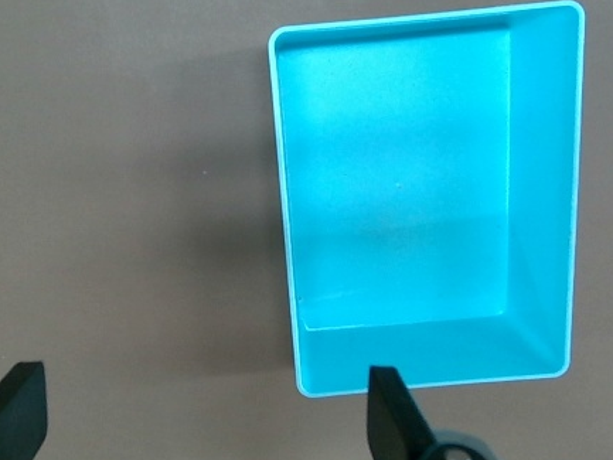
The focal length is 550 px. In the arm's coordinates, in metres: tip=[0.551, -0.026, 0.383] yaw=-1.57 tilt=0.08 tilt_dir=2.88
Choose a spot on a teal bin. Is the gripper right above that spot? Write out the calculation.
Teal bin: at (429, 128)
Where the gripper would land: (241, 166)
Gap right in the picture: about 0.183 m
Gap up in the picture: about 0.036 m
Picture right, in the arm's axes = (cos(yaw), sin(yaw)) = (cos(-1.57), sin(-1.57)) = (0.001, -1.000)
Picture up, in the arm's axes = (-sin(yaw), cos(yaw)) = (1.000, 0.001)
Move = gap right * picture right + gap up * picture up = 0.183 * (0.001, -1.000) + 0.036 * (1.000, 0.001) = (0.036, -0.183) m
Goal = tip + move = (0.551, -0.026) + (0.036, -0.183) = (0.587, -0.209) m
Distance to move = sqrt(0.036^2 + (-0.183)^2) = 0.187 m
Lined up (within 0.02 m)? 0.187 >= 0.02, so no
